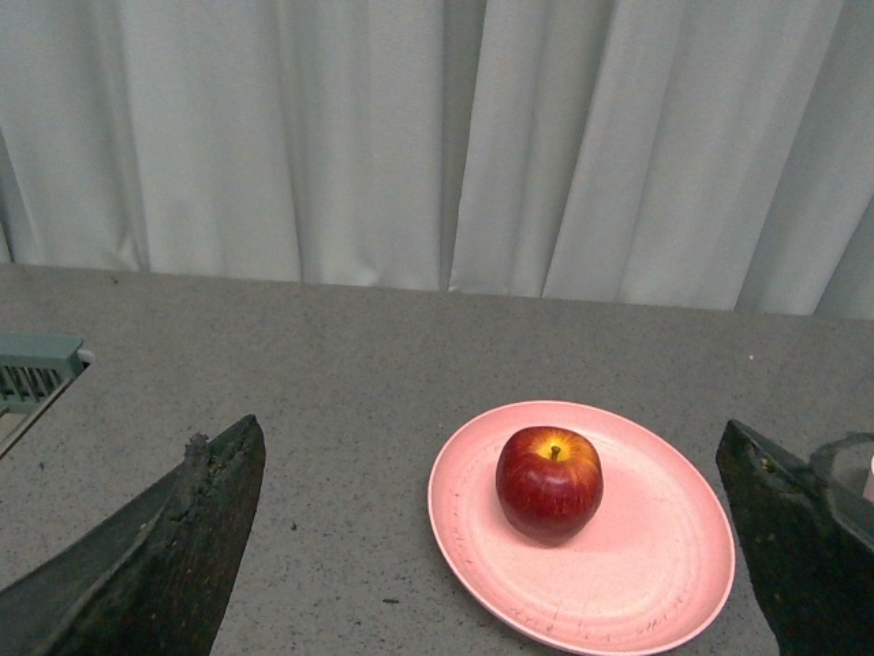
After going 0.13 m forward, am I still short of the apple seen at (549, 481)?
Yes.
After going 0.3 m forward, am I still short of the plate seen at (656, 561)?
No.
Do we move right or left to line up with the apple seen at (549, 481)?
Easy: right.
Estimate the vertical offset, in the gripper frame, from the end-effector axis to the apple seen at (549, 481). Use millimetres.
You'd move 205 mm down.
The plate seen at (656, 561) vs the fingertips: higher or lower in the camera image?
In the camera image, the plate seen at (656, 561) appears lower than the fingertips.
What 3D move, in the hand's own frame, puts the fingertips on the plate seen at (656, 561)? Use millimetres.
It's 152 mm to the right, 275 mm down and 183 mm forward.
